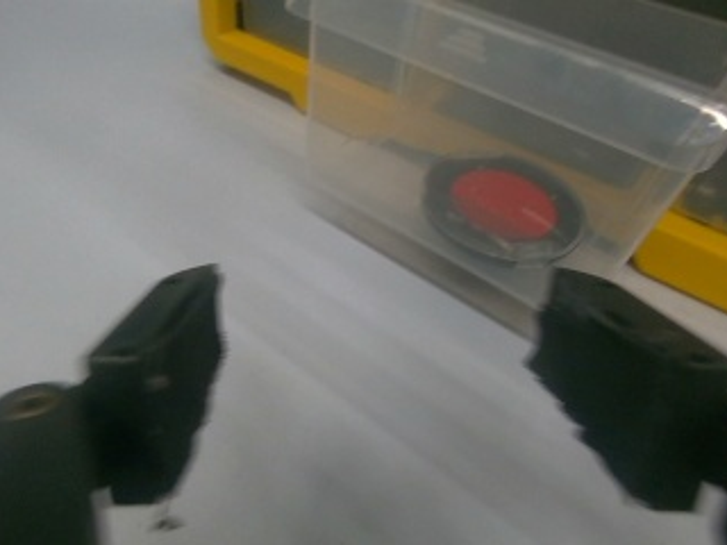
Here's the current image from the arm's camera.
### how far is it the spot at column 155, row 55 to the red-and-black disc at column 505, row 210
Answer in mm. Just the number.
261

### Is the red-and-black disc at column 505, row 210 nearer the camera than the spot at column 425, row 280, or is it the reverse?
red-and-black disc at column 505, row 210

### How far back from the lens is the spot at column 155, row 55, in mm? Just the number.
306

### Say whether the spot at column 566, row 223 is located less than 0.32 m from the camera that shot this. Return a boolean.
True

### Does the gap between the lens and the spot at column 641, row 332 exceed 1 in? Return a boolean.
True

